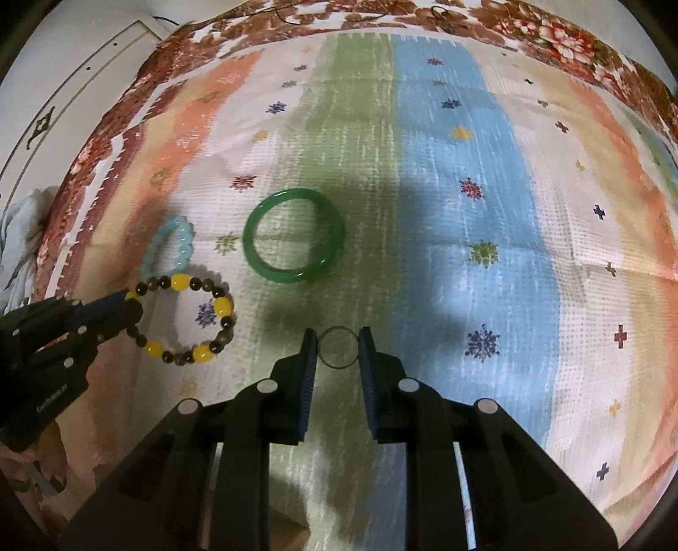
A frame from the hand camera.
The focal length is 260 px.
Give the 3D distance separating the surface at (142, 240) and the woven striped cloth seen at (487, 178). A rough figure will do.
Answer:
Around 33 cm.
distance from camera to the surface at (284, 151)? A rough figure will do.
Answer:
It's roughly 21 cm from the lens.
How far does the camera sit from the woven striped cloth seen at (487, 178)? A rough figure will do.
Answer:
Close to 17 cm.
If you measured straight from the surface at (515, 126) to the surface at (252, 396) with a ruler, what would you get? A rough figure will do.
Answer:
Estimated: 30 cm.
Does the surface at (515, 126) appear deeper in the image than the surface at (252, 396)? Answer yes or no.
Answer:
yes
More than 40 cm between the camera and the surface at (221, 241)? Answer yes or no.
Answer:
no
Distance of the surface at (142, 240) from the lens? A rough figure will do.
Answer:
That's 21 cm.
